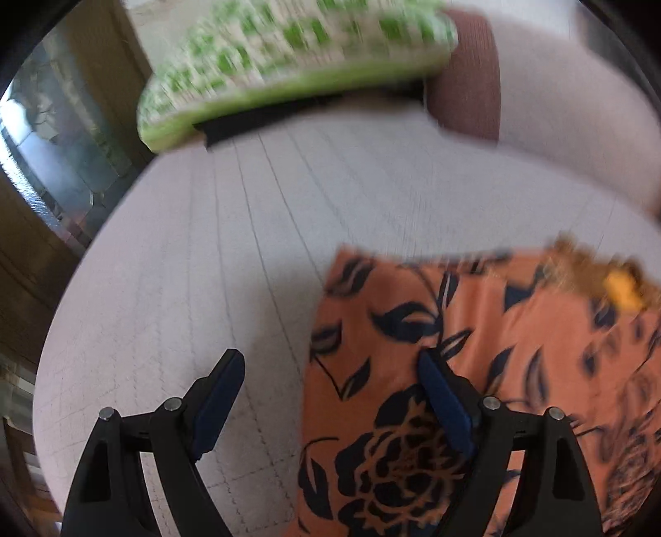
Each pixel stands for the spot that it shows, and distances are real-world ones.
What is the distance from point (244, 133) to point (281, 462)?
0.346 m

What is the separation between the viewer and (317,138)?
9.29 inches

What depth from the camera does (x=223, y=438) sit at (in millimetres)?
103

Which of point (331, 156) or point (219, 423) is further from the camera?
point (331, 156)

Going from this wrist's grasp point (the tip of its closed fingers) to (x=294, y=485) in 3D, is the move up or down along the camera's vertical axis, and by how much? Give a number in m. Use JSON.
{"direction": "down", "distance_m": 0.057}

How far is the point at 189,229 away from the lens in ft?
0.649

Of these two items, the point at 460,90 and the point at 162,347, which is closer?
the point at 162,347

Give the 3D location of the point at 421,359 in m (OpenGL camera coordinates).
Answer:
(0.039, -0.033, -0.101)

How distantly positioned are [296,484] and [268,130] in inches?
13.34

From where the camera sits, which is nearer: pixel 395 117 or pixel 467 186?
pixel 467 186

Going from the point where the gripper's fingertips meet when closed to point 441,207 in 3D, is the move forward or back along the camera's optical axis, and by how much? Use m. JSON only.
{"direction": "forward", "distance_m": 0.033}

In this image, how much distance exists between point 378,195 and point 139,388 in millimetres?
218

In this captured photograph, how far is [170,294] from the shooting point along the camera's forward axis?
161mm

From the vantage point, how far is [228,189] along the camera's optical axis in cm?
21.7

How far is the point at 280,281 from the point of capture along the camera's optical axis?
14.9cm

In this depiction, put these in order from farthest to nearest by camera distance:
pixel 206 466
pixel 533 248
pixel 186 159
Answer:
pixel 186 159 > pixel 533 248 > pixel 206 466

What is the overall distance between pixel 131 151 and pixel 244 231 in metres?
0.824

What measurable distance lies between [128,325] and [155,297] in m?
0.036

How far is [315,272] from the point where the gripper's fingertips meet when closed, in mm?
45

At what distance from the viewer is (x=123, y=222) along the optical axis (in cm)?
25.3

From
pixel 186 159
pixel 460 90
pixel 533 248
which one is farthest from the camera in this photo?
pixel 186 159

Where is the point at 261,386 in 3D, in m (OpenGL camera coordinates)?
(-0.034, -0.052, -0.116)

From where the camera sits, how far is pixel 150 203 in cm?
25.3

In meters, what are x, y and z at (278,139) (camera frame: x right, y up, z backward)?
(-0.056, 0.160, -0.249)

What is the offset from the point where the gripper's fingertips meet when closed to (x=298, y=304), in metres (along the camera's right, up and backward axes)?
(-0.017, 0.023, -0.008)

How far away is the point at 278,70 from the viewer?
179mm

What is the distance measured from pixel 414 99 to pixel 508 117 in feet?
0.449
